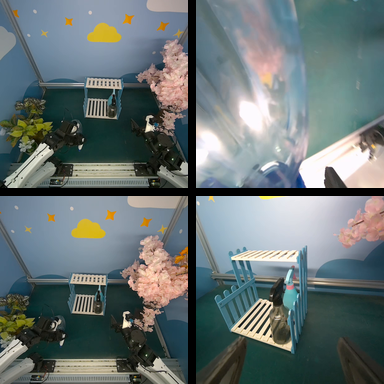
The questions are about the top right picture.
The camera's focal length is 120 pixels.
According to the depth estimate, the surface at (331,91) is 284 millimetres from the camera.
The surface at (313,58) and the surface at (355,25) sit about 161 millimetres from each other.
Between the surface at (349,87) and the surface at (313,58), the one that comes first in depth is the surface at (313,58).
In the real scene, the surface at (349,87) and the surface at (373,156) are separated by 309 millimetres, point to point.
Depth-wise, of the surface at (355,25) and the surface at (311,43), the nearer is the surface at (311,43).
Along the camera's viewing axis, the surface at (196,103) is 150 millimetres out.
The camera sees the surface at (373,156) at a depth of 441 millimetres.
